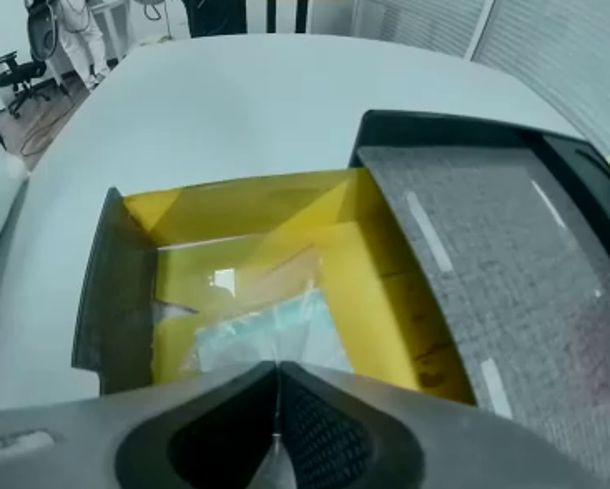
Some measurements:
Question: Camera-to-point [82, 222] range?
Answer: 144 mm

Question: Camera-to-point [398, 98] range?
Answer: 288 mm

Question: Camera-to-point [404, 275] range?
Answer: 146 mm

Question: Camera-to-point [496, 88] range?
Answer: 417 mm

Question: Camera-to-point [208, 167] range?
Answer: 184 mm

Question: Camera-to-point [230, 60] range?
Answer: 313 mm

